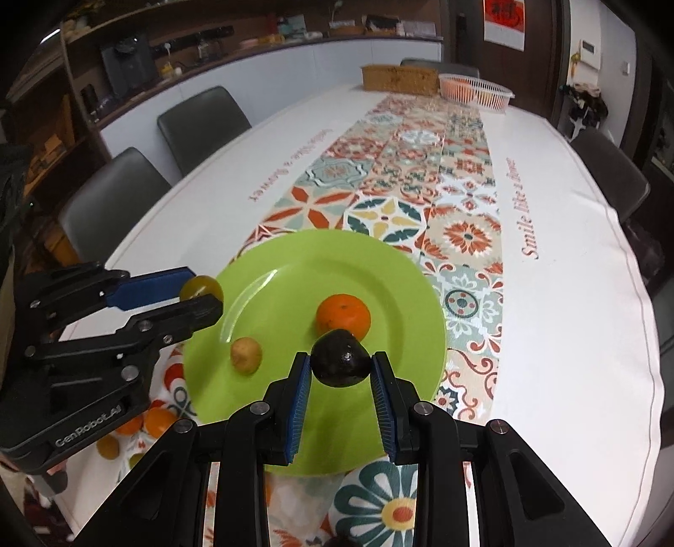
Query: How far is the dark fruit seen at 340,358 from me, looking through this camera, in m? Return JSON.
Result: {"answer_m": 0.112}
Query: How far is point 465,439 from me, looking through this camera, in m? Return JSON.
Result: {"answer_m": 0.061}
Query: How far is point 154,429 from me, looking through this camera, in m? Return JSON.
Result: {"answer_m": 0.149}
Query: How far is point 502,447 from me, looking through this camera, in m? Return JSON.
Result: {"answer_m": 0.052}
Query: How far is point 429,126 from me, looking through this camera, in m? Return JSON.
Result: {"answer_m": 0.464}
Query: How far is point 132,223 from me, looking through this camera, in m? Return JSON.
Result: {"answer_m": 0.604}
